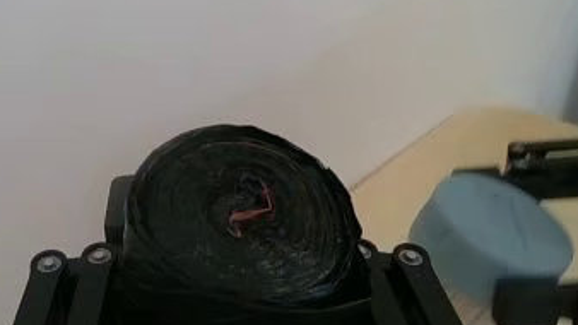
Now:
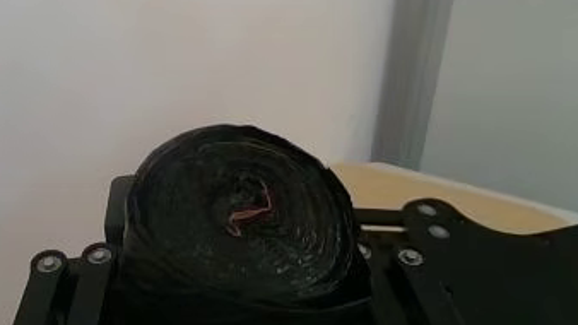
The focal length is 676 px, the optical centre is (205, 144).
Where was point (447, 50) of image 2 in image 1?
out of view
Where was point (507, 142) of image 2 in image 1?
out of view
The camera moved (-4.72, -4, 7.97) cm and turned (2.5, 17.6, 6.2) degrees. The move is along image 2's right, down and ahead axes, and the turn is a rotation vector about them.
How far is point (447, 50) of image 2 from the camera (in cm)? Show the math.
Match in image 1: out of view, so can't triangulate
Estimated depth ≈ 85.7 cm
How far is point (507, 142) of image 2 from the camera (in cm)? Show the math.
Match in image 1: out of view, so can't triangulate
Estimated depth ≈ 86.2 cm
